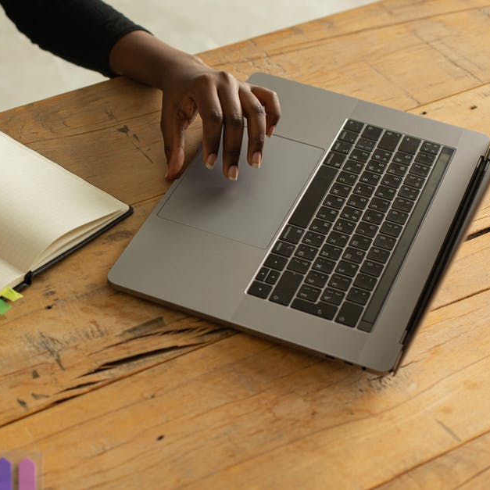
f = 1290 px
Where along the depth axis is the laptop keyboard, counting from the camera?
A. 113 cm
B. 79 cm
A
